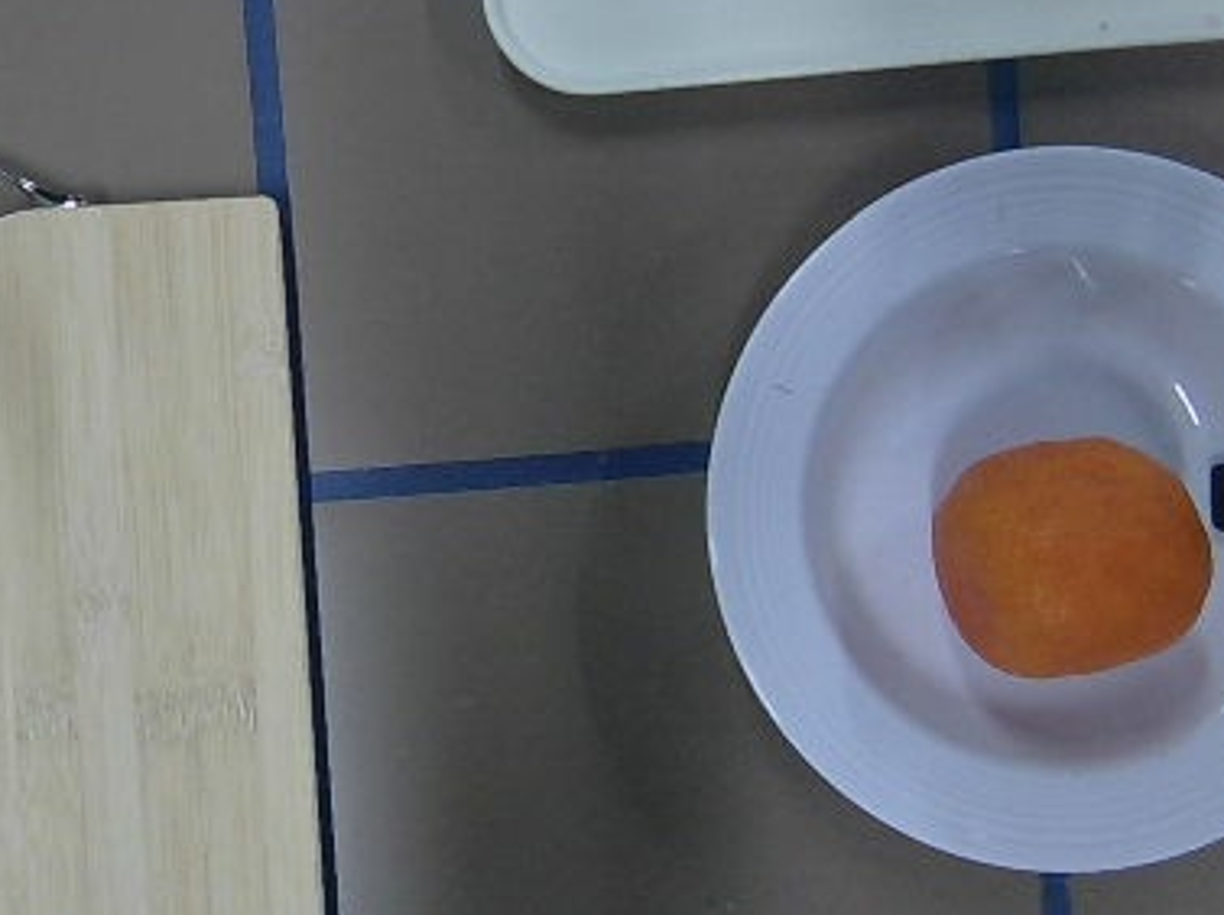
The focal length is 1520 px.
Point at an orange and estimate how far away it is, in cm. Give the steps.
Pixel: (1073, 543)
Endpoints: (1050, 443), (1095, 669)
Size in the image = sqrt((1095 - 1050)^2 + (669 - 443)^2) = 230 px
Physical size ≈ 6.7 cm
Distance = focal length * physical size / size in the image = 1520 * 6.7 / 230 = 44.3 cm
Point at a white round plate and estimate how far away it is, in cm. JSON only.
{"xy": [1027, 296], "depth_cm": 48.1}
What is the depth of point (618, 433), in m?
0.502
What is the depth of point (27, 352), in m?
0.491
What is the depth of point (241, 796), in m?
0.491
